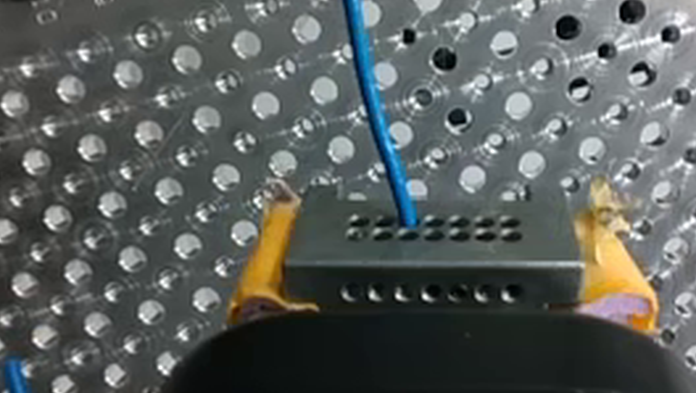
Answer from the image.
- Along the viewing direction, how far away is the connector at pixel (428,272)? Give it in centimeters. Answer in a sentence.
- Seen from the camera, the connector at pixel (428,272) lies at a depth of 11.0 cm.
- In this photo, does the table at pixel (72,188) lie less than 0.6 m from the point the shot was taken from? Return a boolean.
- True
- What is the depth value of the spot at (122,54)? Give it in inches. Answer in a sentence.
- The spot at (122,54) is at a depth of 10.4 in.
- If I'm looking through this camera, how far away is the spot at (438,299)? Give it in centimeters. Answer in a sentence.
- The range from the camera to the spot at (438,299) is 11.2 cm.
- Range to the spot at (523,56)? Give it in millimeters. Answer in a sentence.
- The range from the camera to the spot at (523,56) is 246 mm.
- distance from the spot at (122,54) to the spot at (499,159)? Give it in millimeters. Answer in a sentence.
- The vector from the spot at (122,54) to the spot at (499,159) has a length of 127 mm.
